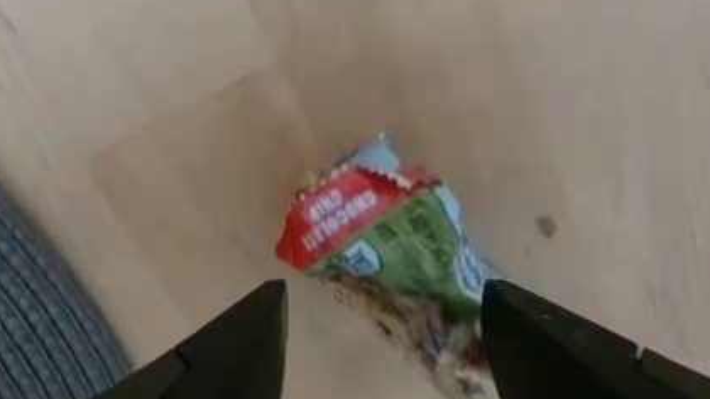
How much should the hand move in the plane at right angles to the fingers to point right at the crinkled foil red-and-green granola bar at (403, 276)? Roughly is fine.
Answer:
right by 3 mm; up by 5 mm
